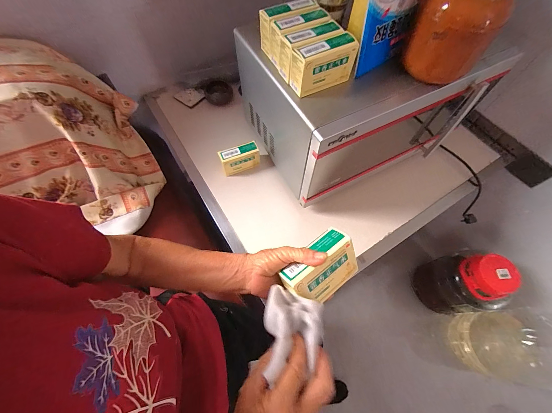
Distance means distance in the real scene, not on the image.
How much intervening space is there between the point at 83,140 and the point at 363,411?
1261 mm

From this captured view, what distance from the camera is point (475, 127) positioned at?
788 mm

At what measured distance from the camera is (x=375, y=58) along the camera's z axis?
46.8 centimetres

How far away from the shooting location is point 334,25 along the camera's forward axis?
425 millimetres

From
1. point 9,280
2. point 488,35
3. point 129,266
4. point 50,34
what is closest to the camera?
point 9,280

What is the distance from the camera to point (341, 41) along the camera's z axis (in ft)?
1.333

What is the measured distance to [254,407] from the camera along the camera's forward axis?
0.250 m

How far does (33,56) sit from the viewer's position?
540 mm

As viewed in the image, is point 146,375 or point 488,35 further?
point 488,35

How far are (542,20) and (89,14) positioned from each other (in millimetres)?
1250

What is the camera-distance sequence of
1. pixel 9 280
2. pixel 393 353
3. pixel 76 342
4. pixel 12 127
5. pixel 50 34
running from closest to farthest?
pixel 9 280 < pixel 76 342 < pixel 12 127 < pixel 50 34 < pixel 393 353

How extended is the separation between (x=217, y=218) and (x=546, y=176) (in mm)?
931

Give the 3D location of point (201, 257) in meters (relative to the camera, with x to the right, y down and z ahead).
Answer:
(-0.105, 0.071, 0.350)

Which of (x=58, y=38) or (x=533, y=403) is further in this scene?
(x=533, y=403)

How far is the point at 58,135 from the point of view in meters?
0.526

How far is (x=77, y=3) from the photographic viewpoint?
0.788 meters

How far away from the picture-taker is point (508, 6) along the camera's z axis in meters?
0.357

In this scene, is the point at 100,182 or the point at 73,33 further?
the point at 73,33

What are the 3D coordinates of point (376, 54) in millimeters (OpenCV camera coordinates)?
(186, -282, 460)

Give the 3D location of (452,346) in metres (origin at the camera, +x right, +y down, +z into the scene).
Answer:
(0.722, 0.574, 1.015)

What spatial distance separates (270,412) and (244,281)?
13.9 centimetres

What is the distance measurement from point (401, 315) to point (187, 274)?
1.113 m

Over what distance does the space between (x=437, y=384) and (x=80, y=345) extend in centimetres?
130.0
